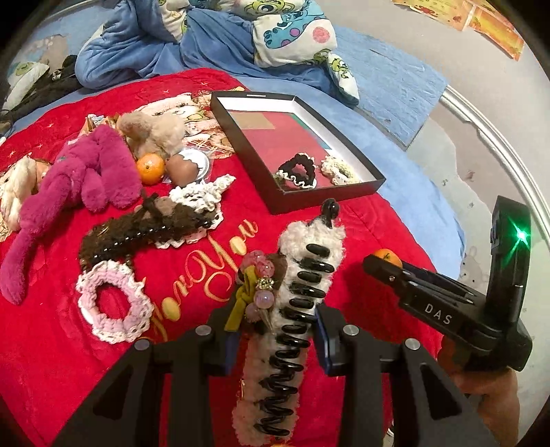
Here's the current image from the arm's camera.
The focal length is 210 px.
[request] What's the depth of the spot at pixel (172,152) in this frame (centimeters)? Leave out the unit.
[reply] 23.0
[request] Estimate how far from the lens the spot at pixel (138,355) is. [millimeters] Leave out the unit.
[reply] 56
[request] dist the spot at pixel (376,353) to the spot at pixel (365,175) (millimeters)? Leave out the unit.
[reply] 339
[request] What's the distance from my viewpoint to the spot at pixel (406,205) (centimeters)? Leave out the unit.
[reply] 38.2
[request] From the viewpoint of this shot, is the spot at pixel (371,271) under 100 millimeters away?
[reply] No.
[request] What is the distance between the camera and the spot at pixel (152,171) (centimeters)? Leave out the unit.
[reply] 21.0
